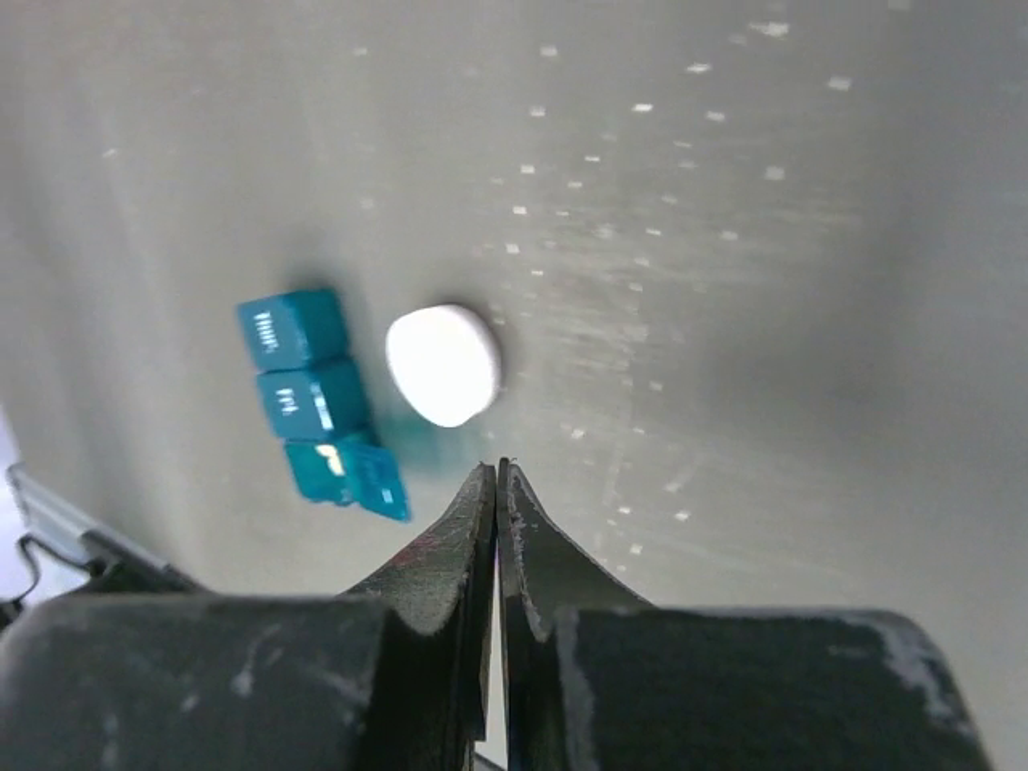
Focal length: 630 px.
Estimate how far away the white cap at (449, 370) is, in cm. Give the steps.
Physical size ≈ 3.9 cm
Edges: (419, 310), (472, 416)
Size in pixels = √((472 - 419)² + (416 - 310)²) = 119 px
Depth = focal length × physical size / size in pixels = 630 × 3.9 / 119 = 20.6 cm
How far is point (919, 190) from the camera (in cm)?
12.6
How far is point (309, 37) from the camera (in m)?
0.213
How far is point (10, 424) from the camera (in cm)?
63.0
